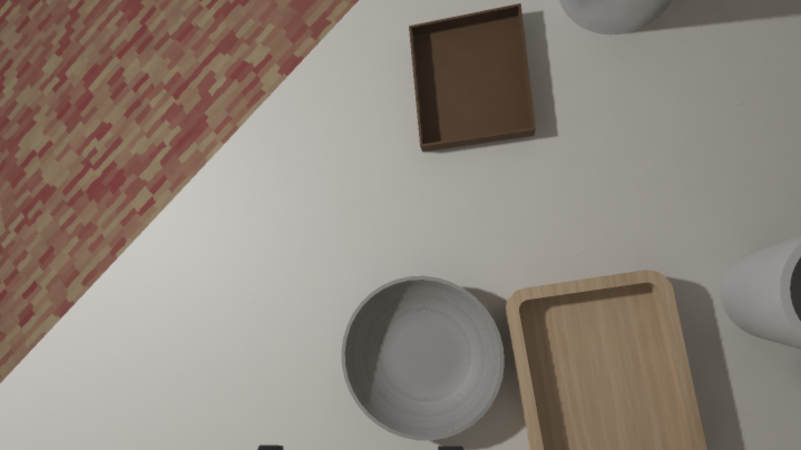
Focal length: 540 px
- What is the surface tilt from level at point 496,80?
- 0°.
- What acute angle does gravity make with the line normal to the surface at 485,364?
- 45°.
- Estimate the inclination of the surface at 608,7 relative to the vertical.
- 0°.
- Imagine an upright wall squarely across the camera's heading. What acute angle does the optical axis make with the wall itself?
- 12°.
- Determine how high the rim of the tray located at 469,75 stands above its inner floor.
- 0.6 inches.
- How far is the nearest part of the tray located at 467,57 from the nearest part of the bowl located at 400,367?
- 4.2 inches.
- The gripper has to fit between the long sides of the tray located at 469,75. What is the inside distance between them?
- 3.4 inches.
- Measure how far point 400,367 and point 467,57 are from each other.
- 10.5 inches.
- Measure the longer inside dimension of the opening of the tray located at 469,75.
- 4.0 inches.
